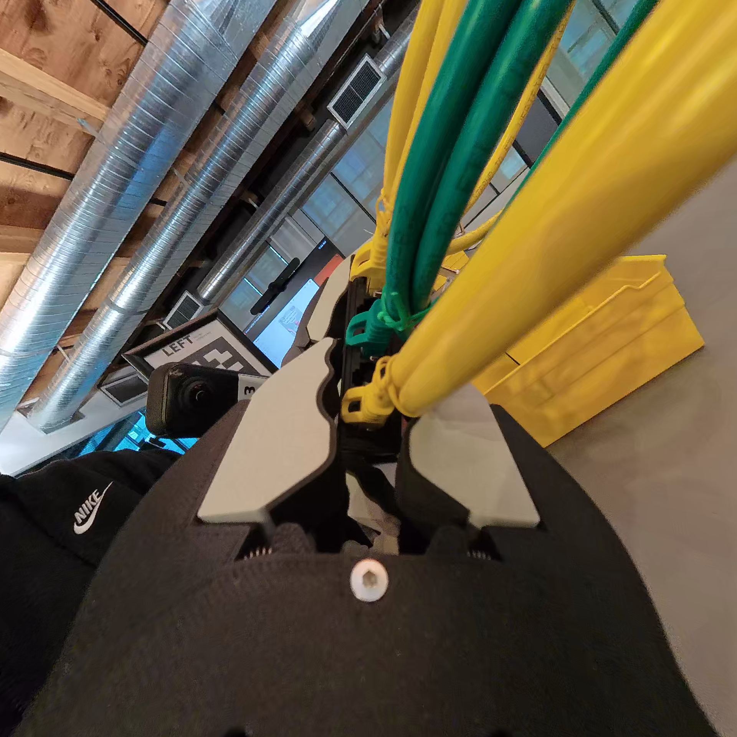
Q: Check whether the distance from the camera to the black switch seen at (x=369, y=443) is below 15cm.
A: yes
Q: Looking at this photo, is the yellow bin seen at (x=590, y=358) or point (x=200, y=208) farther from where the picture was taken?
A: point (x=200, y=208)
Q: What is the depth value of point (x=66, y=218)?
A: approximately 237cm
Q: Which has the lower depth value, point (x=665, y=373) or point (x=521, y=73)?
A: point (x=521, y=73)
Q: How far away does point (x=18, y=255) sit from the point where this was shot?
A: approximately 257cm
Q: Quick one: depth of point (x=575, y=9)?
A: approximately 383cm
